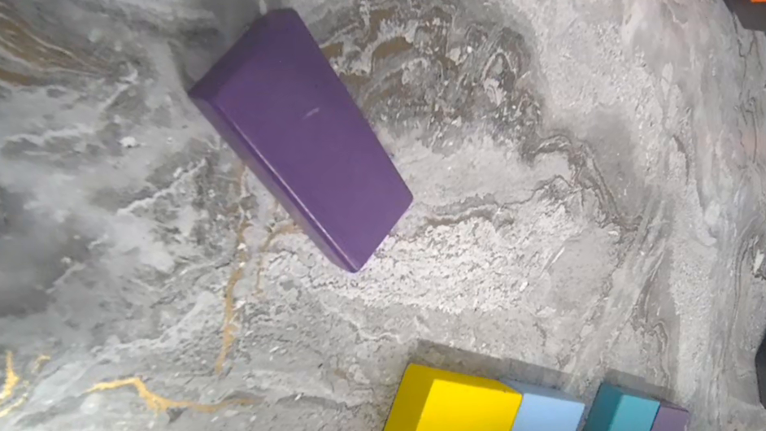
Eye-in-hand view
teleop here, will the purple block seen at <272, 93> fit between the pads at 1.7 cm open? No.
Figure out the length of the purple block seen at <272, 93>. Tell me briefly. It's 6.0 cm long.
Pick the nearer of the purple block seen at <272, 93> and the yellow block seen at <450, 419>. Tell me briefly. I'd say the purple block.
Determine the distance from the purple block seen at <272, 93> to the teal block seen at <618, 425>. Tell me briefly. That's roughly 26.5 cm.
